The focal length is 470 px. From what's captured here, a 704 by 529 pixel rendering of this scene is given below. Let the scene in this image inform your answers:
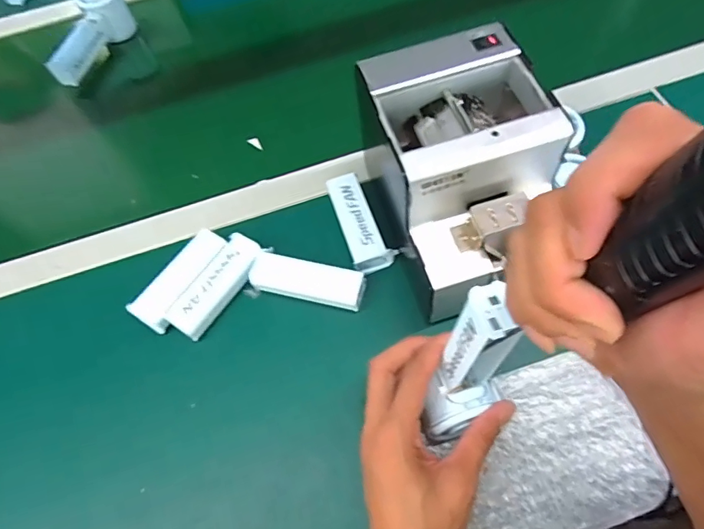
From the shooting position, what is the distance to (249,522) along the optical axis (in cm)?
36.2

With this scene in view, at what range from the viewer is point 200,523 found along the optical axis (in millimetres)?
365

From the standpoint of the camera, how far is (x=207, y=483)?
378 millimetres

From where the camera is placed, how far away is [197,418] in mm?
402

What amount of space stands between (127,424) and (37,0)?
28.20 inches

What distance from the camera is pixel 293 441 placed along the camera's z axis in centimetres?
38.6

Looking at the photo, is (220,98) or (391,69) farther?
(220,98)

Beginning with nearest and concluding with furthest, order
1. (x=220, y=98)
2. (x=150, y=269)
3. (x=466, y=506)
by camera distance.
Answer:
(x=466, y=506) < (x=150, y=269) < (x=220, y=98)

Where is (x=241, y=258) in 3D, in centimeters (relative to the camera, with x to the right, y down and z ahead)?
(-10.4, -0.6, 44.3)

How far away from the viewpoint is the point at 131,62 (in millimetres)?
674

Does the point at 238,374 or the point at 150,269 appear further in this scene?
the point at 150,269

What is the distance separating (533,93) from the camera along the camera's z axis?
34.4 cm

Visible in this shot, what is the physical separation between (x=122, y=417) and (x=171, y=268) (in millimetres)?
140

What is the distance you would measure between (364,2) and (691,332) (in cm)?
78.3

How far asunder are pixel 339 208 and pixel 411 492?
0.859 ft

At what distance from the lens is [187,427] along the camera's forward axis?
0.400m

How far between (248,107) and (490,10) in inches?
16.11

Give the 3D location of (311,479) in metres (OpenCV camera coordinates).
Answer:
(-0.032, 0.168, 0.372)

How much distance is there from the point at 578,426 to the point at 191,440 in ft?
1.023

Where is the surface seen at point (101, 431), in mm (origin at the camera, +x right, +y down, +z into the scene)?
(-226, 150, 432)

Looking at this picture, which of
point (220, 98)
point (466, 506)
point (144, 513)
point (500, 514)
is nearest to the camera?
point (466, 506)

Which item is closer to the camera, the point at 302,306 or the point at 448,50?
the point at 448,50

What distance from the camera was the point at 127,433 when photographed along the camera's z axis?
422 mm
